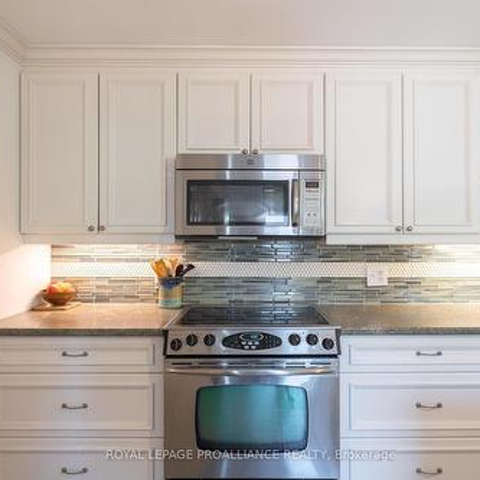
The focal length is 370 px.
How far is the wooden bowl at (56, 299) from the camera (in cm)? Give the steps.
Opposite edges: (41, 296), (74, 300)
Actual span ≈ 19.1 cm
Apparent span = √((74 - 41)² + (300 - 296)²) = 33 px
Distance from the camera = focal length · actual span / apparent span = 370 · 19.1 / 33 = 214.2 cm
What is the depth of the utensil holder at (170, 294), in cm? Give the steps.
Opposite edges: (170, 277), (170, 308)
Actual span ≈ 18.8 cm
Apparent span = 308 - 277 = 31 px
Distance from the camera = focal length · actual span / apparent span = 370 · 18.8 / 31 = 224.4 cm
